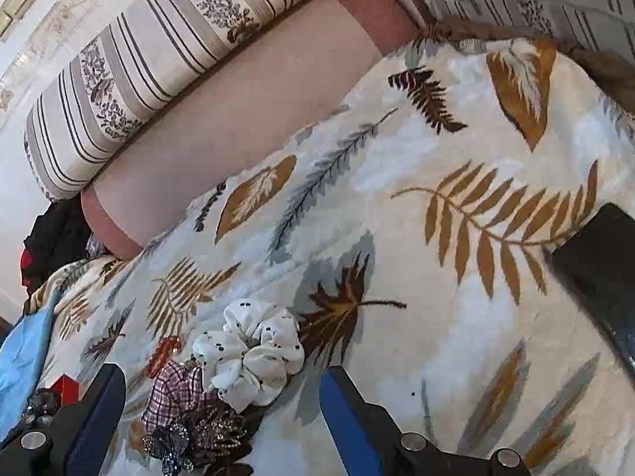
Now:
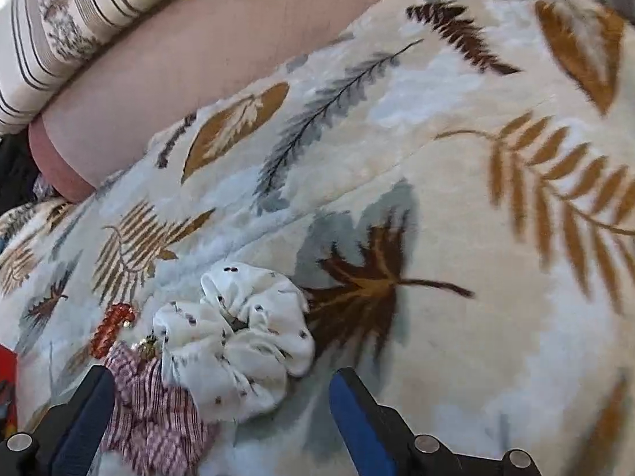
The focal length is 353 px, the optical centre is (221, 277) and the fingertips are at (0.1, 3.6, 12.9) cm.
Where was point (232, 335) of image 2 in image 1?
[248, 351]
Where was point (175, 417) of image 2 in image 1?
[210, 406]
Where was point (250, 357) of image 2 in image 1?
[261, 364]
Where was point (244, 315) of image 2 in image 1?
[256, 335]
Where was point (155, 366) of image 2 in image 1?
[196, 372]
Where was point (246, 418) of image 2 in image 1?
[260, 404]
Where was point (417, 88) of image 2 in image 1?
[386, 155]
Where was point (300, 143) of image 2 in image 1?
[301, 208]
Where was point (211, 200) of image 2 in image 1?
[237, 256]
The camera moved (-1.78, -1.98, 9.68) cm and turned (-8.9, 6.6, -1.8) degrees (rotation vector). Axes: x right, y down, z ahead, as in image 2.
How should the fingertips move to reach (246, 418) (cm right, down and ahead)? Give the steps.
Match in image 1: (260, 404)
Lens distortion: small
With the camera's turn undone = (260, 404) rotated by (8.9, -6.6, 1.8) degrees = (215, 345)
Shift in y = 345 − 418 = -73 px
Pixels from centre = 345 − 277 = 68 px
Depth = (focal length × move down − pixels from centre × move ahead) ÷ shift = (353 × (-1.98) − 68 × 9.68) ÷ (-73) = (-698.94 − 658.24) ÷ (-73) = -1357.18 ÷ (-73) = 18.6 cm
Right of the camera ≈ 1.4 cm
Down from the camera ≈ 7.9 cm
Offset = (right, down, depth) − fingertips = (1.4, 7.9, 18.6) − (0.1, 3.6, 12.9) = (1.3, 4.3, 5.7) cm
Between the fingers? no
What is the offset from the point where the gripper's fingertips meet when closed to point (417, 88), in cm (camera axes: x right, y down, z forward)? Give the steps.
Match in image 1: (386, 155)
Lens distortion: too large to triangulate
Depth ≈ 22.4 cm
Right of the camera ≈ 15.9 cm
Down from the camera ≈ -15.4 cm
Offset = (right, down, depth) − fingertips = (15.9, -15.4, 22.4) − (0.1, 3.6, 12.9) = (15.8, -19.0, 9.5) cm
Between the fingers? no
